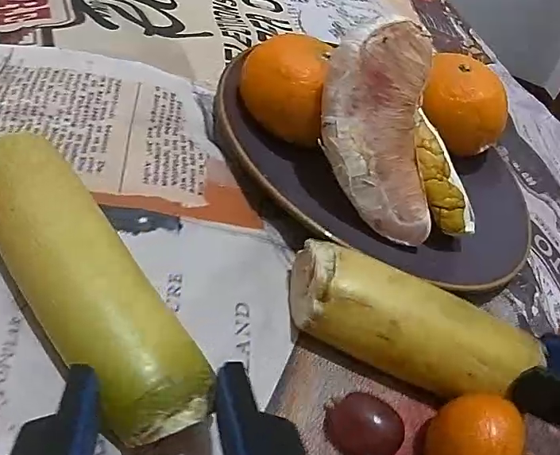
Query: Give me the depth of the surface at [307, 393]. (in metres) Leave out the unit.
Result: 0.161
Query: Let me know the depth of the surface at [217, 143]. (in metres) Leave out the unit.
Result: 0.228
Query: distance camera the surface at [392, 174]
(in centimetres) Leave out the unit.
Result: 21.5
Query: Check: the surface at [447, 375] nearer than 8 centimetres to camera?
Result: no
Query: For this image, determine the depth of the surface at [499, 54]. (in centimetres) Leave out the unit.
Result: 200.5
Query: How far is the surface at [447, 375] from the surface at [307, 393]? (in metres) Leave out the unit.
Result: 0.052
